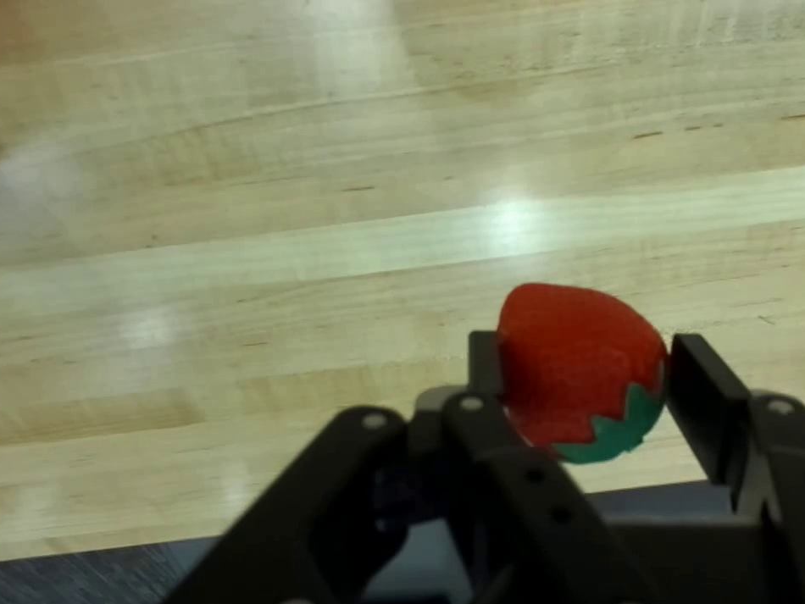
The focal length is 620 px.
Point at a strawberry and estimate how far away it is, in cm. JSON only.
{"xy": [564, 374], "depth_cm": 14.7}
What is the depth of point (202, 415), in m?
0.328
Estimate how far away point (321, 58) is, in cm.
22.9
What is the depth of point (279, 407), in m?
0.327
